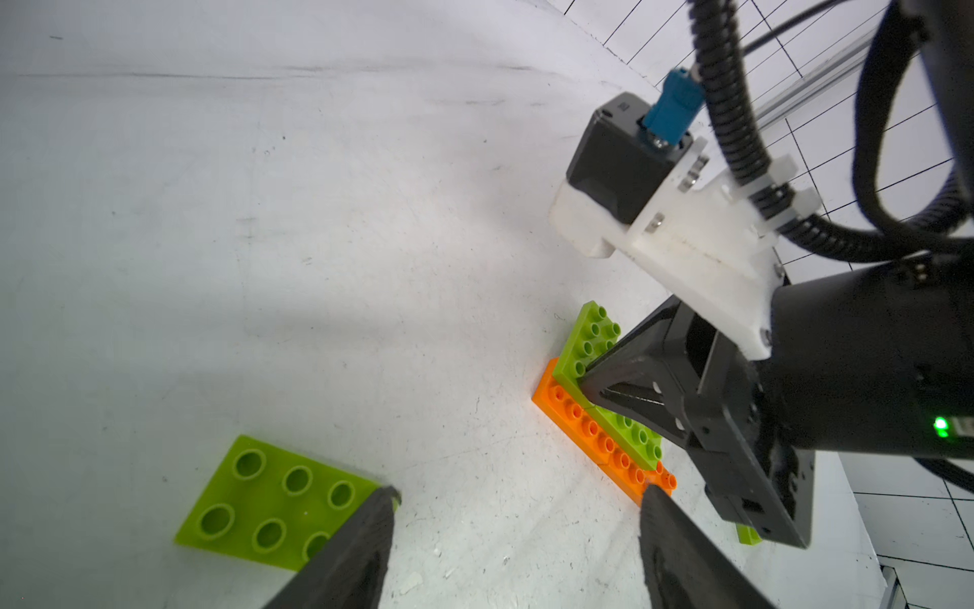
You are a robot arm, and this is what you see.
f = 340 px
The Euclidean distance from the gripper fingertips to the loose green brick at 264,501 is 8 centimetres.
